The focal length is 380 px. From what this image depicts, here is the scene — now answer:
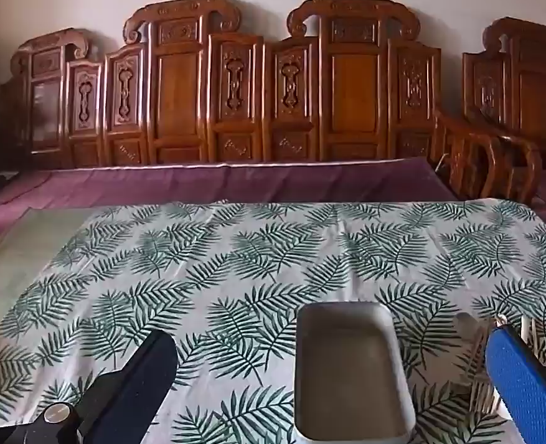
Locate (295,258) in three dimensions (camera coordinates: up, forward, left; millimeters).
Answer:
(-65, 681, -40)

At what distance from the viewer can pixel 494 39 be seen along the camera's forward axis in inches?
48.98

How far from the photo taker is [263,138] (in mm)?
1465

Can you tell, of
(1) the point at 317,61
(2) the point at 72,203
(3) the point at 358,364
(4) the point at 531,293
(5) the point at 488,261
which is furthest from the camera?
(1) the point at 317,61

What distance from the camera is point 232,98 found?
1442 millimetres

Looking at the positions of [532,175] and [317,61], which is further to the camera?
[317,61]

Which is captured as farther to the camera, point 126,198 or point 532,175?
point 126,198

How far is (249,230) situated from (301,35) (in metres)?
0.946

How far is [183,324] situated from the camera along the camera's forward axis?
1.776 feet

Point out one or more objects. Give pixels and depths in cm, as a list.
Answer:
- empty grey metal box (352, 378): 43.6 cm
- utensils (476, 396): 37.9 cm
- leaf-print tablecloth (239, 272): 65.4 cm

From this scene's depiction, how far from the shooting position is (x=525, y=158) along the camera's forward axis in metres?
0.919

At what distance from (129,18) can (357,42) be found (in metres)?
0.958

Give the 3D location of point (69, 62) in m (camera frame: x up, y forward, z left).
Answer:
(0.710, 1.465, 0.954)

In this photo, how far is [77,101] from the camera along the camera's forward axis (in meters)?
1.511

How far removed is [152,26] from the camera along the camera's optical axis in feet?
4.547

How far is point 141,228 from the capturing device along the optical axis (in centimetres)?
80.7

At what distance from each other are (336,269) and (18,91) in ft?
5.915

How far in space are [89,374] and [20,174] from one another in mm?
1512
